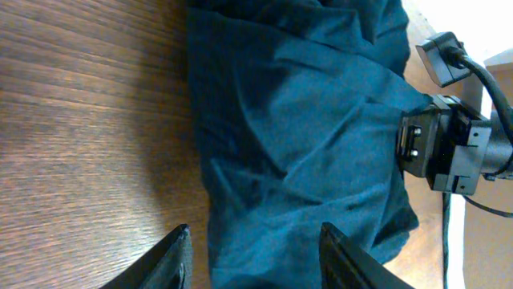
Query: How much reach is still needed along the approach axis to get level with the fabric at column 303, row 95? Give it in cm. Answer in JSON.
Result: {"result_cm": 6.3}
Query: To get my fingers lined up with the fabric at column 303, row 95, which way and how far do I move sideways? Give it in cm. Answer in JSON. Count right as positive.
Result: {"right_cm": 2.5}
